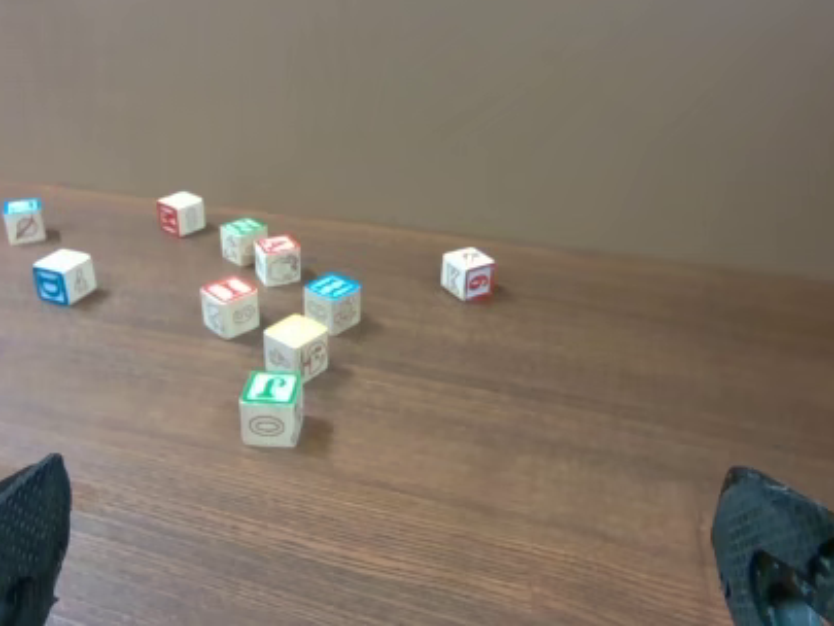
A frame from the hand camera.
Seen from the wrist camera, if a straight sideways move brings the gripper against the yellow-faced cube located at column 297, row 336, which side of the yellow-faced cube located at column 297, row 336, left or right, stays untouched? left
Which direction, right or left, is a sideways-moving arm going if it passes over the red-faced cube located at column 466, row 264 before the yellow-faced cube located at column 297, row 336? left
